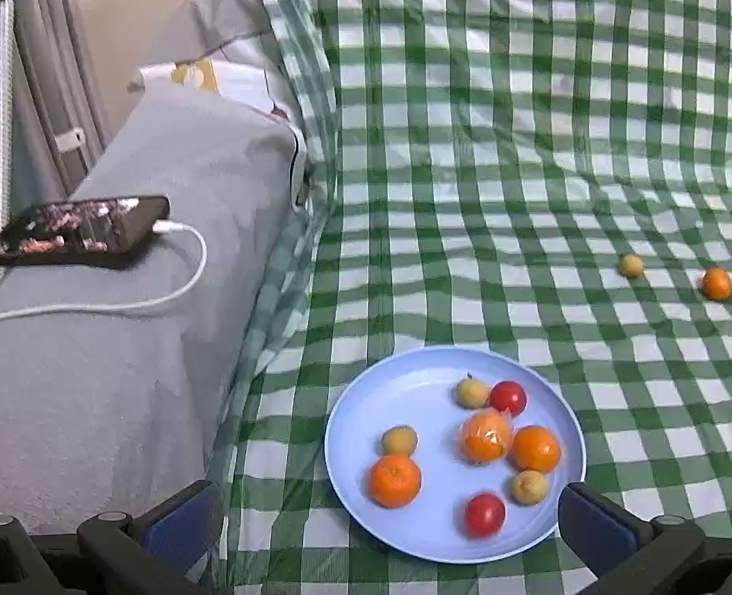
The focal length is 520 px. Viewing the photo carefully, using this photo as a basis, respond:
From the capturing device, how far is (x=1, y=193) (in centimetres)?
59.4

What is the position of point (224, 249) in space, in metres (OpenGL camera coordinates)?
(-0.119, 0.042, -0.425)

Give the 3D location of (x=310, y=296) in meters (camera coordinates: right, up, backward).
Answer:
(-0.059, 0.002, -0.544)

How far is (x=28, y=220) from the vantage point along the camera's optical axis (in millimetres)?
371

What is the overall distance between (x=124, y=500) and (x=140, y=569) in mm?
217

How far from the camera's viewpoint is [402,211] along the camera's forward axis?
662 millimetres

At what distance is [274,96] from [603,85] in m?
0.461

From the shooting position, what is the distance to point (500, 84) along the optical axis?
2.186 ft

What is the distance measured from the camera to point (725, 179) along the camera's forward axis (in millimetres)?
668

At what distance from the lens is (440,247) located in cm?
59.5

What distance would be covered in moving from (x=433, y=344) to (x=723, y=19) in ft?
2.257

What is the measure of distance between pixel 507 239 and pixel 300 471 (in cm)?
38.2

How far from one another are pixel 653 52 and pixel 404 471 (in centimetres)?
68.9

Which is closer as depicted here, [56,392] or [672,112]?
[56,392]

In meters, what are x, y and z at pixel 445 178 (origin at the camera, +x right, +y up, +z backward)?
(0.106, 0.163, -0.690)

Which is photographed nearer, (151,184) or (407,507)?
(407,507)

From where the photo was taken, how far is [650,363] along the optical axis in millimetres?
450

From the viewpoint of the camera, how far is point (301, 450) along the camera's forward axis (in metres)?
0.384

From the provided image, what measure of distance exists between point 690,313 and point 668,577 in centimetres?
54.0

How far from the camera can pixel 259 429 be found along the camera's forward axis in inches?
15.62

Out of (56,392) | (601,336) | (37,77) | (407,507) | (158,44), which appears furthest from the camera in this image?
(37,77)

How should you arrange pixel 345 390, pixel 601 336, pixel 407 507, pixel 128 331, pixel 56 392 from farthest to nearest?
pixel 601 336 > pixel 345 390 > pixel 407 507 > pixel 128 331 > pixel 56 392

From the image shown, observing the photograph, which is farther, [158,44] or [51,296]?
[158,44]
